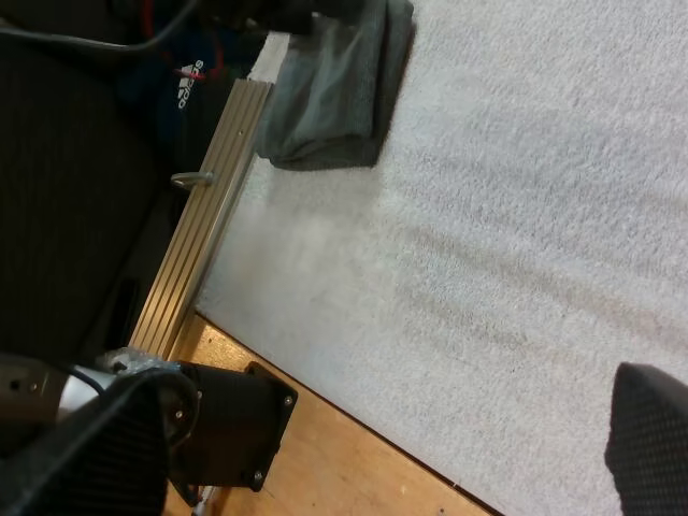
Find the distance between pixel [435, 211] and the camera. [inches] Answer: 20.0 in
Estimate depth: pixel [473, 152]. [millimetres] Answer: 495 mm
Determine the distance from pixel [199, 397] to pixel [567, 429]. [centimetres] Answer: 27.3 cm
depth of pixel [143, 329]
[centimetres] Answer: 82.0 cm
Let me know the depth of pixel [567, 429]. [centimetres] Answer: 38.6 cm
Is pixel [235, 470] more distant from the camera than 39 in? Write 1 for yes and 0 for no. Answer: 0
